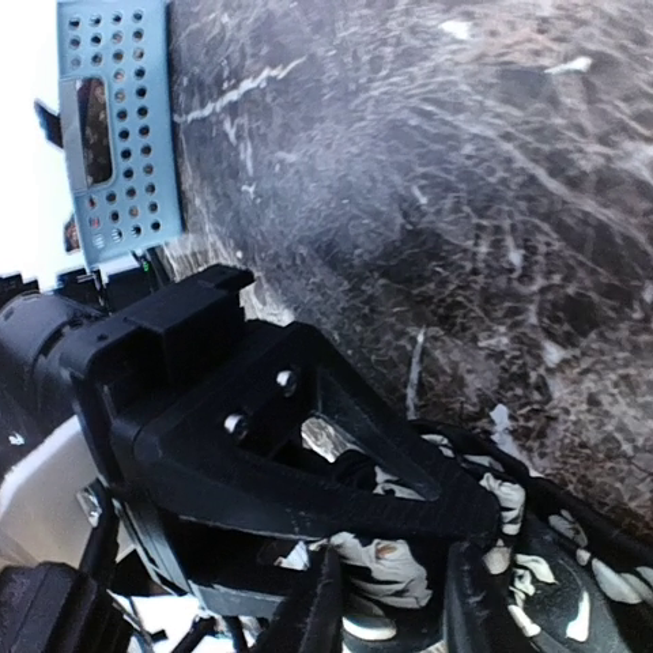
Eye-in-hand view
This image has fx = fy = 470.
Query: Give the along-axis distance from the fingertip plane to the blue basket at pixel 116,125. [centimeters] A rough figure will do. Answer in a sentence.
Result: Along where the gripper points, the separation between its tips and the blue basket at pixel 116,125 is 24 cm.
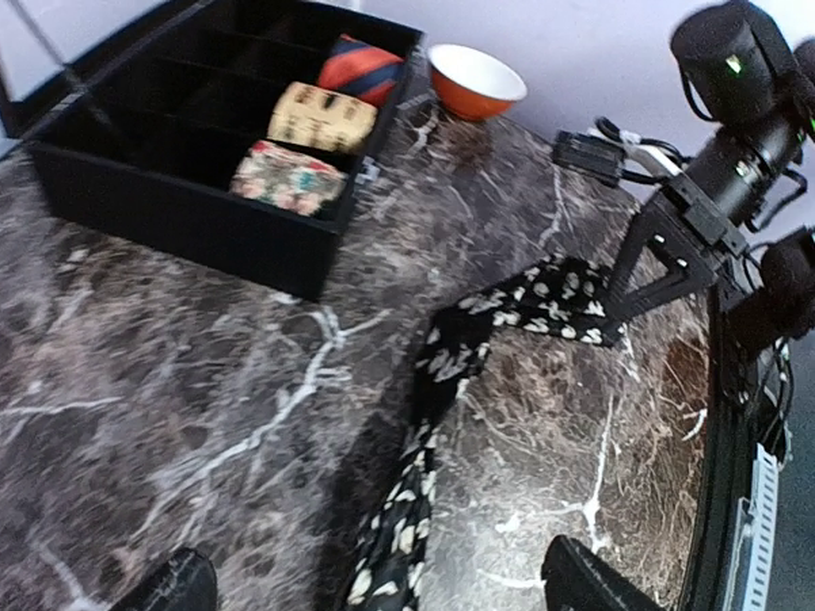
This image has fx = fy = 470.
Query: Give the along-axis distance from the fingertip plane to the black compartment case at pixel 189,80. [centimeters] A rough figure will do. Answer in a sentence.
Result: Along where the gripper points, the separation between its tips and the black compartment case at pixel 189,80 is 37 cm.
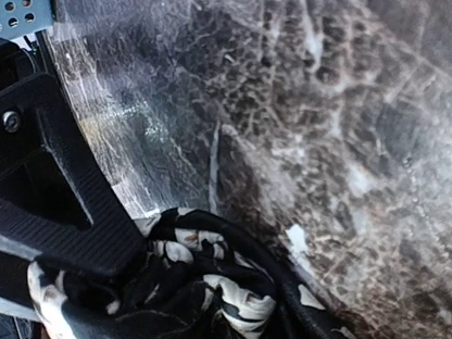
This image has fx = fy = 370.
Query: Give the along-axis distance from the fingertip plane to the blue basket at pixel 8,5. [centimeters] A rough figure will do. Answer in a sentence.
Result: Along where the gripper points, the separation between its tips and the blue basket at pixel 8,5 is 22 cm.
